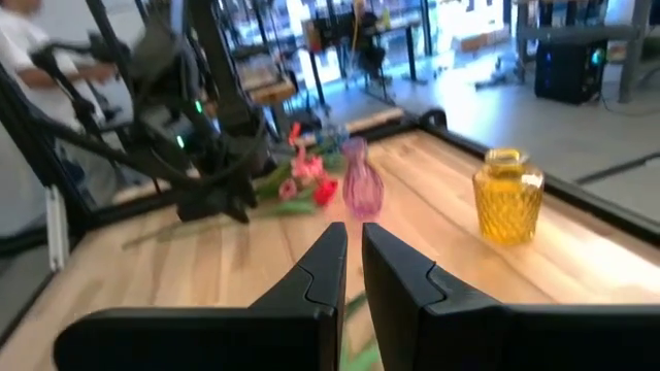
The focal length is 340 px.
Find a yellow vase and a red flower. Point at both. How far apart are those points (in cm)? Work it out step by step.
Yellow vase: pixel (507, 180), depth: about 35.5 cm
Red flower: pixel (324, 192), depth: about 54.9 cm
Gap across the image: about 19.8 cm
Depth gap = 54.9 - 35.5 = 19.4 cm
Straight-line distance = sqrt(gap across the image^2 + depth gap^2) = sqrt(19.8^2 + 19.4^2) = 27.7 cm
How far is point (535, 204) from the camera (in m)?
0.357
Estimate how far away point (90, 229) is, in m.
0.658
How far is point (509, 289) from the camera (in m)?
0.328
